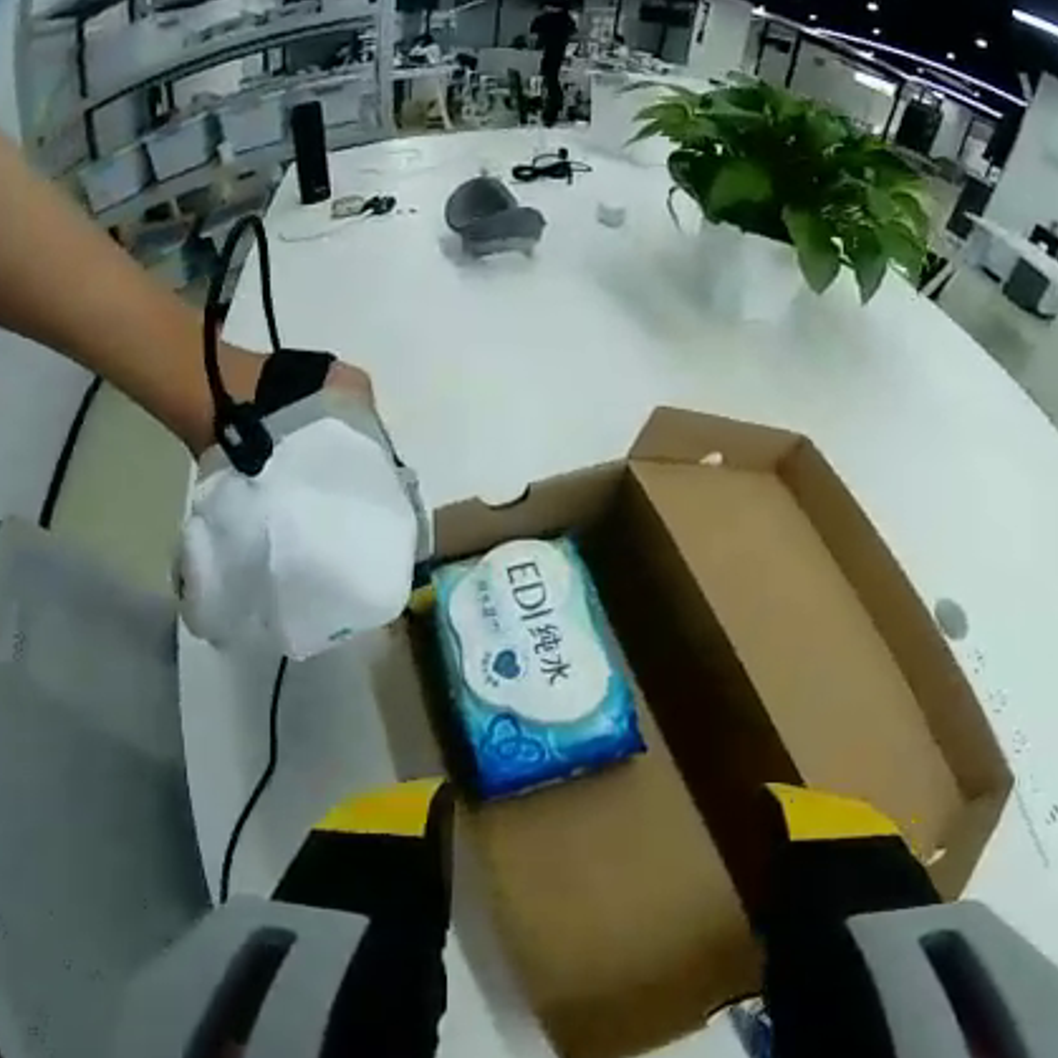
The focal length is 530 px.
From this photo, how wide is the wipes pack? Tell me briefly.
It's about 8.8 centimeters across.
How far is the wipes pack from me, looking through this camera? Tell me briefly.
Looks like 26.0 centimeters.
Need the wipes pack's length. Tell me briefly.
Looks like 13.5 centimeters.
